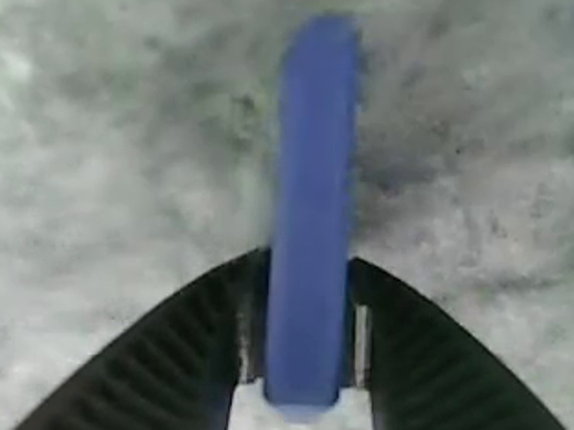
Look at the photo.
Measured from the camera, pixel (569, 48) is 10.8 cm away.
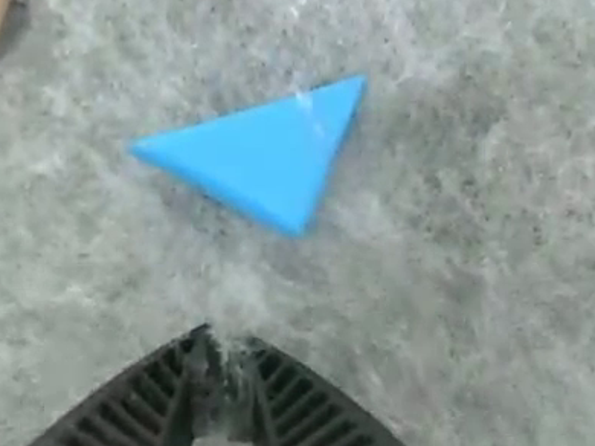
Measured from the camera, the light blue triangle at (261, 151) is 12.6 cm away.
